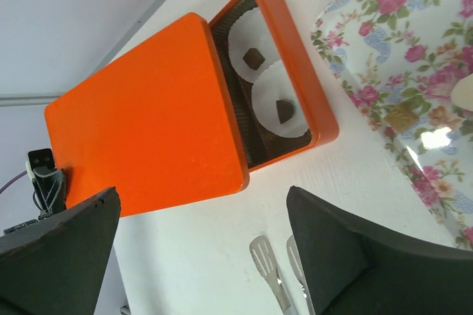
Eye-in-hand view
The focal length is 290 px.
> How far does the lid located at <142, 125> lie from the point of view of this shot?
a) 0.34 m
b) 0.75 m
a
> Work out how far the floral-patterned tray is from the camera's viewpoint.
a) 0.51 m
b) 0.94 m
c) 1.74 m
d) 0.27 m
d
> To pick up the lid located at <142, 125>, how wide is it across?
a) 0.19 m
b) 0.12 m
a
